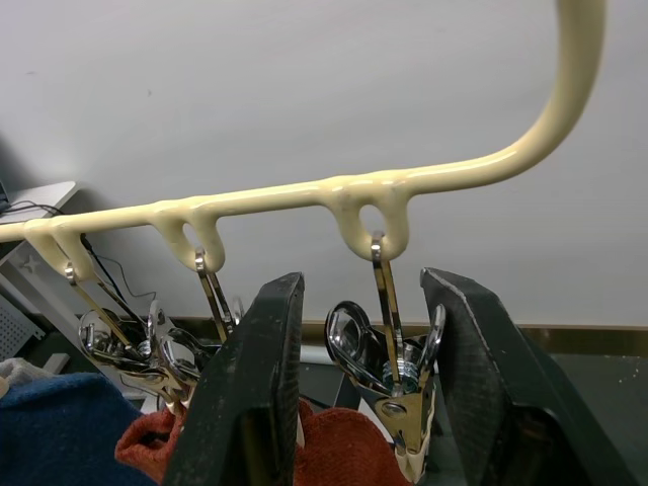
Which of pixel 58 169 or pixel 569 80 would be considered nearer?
pixel 569 80

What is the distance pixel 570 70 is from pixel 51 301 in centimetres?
108.6

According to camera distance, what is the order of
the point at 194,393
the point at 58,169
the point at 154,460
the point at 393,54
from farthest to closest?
the point at 58,169 → the point at 393,54 → the point at 154,460 → the point at 194,393

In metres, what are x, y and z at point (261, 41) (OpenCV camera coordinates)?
(-0.104, -0.330, 0.661)

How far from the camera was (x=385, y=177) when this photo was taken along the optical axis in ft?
0.300

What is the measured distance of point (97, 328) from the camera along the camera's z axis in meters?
0.149

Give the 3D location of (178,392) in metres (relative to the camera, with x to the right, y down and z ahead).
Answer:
(-0.046, 0.049, 0.124)

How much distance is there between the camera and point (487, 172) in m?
0.085

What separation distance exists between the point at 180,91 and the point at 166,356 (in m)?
0.739

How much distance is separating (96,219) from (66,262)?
0.065ft

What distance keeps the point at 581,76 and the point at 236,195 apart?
0.268ft

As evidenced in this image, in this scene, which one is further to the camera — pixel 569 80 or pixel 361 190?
pixel 361 190

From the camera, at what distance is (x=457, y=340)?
7.9 cm

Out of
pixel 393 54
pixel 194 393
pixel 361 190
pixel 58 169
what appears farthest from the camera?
pixel 58 169

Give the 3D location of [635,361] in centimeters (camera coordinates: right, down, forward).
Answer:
(71.3, 28.6, 89.1)

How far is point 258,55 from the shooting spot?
0.676 metres

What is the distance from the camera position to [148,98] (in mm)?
778

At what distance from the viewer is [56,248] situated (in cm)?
12.7

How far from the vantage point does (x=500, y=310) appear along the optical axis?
0.248 feet

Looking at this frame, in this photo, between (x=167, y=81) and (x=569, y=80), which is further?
(x=167, y=81)

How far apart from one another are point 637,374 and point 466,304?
42.70 inches

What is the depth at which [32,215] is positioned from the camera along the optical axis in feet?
2.787
